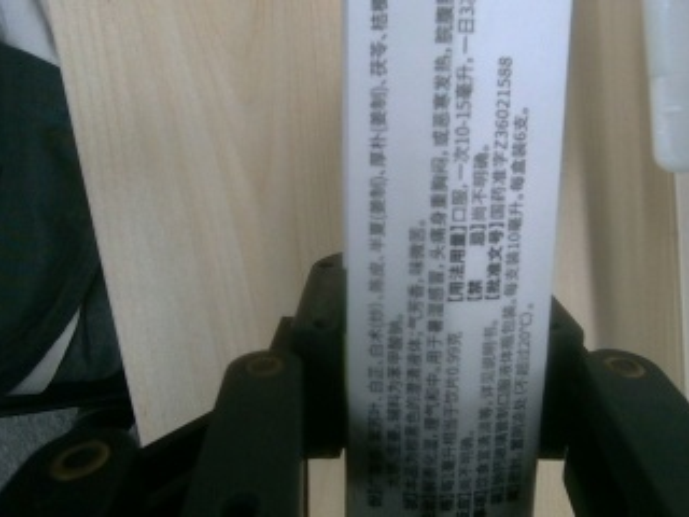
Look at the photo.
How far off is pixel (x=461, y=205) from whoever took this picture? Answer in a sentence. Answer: Pixel (x=461, y=205) has a depth from the camera of 6 centimetres.
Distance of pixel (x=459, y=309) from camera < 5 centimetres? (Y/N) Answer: N
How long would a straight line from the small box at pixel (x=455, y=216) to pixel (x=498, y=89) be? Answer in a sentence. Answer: The real-world distance between the small box at pixel (x=455, y=216) and pixel (x=498, y=89) is approximately 2 centimetres.
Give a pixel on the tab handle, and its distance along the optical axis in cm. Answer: This photo doesn't show any tab handle.
